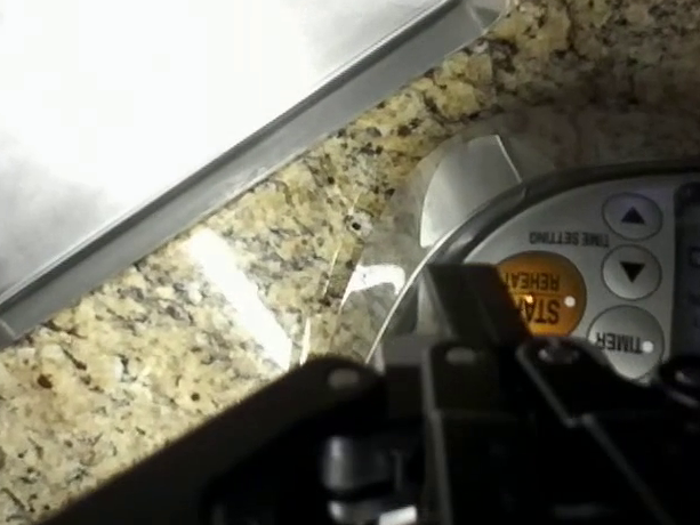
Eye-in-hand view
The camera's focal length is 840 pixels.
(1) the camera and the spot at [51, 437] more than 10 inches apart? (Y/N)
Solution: Y.
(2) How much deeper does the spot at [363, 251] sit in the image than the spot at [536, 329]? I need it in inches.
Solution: 7
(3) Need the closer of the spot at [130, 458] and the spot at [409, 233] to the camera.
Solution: spot at [409, 233]
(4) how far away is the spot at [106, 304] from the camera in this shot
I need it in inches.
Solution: 16
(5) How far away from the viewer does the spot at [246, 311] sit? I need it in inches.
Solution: 16
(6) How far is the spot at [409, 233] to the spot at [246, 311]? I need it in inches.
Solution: 4
